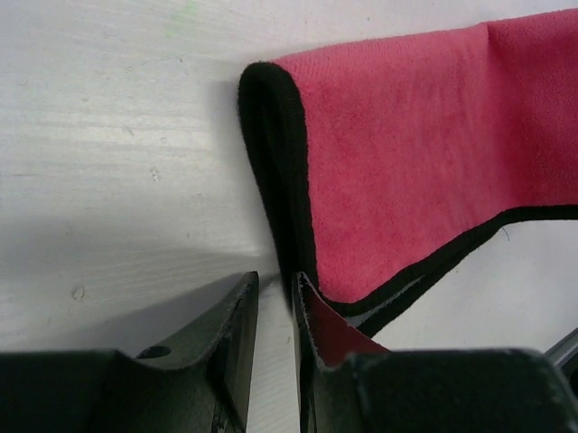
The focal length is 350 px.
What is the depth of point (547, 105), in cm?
23.3
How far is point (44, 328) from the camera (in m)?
0.11
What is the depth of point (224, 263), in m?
0.14
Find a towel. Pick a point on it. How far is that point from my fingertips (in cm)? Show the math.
Where the fingertips would meet: at (275, 277), depth ≈ 14.8 cm
Towel: at (396, 149), depth ≈ 19.2 cm
Forward = object depth − fingertip depth = 19.2 − 14.8 = 4.4 cm
Right of the fingertips ≈ 6.3 cm
Down from the fingertips ≈ -6.3 cm
Straight-line distance = √(forward² + right² + down²) = √(4.4² + 6.3² + (-6.3)²) = 9.9 cm
